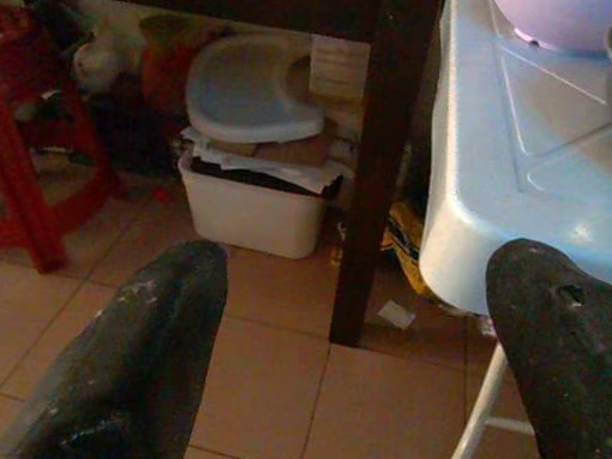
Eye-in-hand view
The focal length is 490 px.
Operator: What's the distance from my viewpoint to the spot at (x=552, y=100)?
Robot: 26.2 cm
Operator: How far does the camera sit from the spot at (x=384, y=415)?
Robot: 83.8 cm
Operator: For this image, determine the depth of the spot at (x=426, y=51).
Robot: 53.2 cm
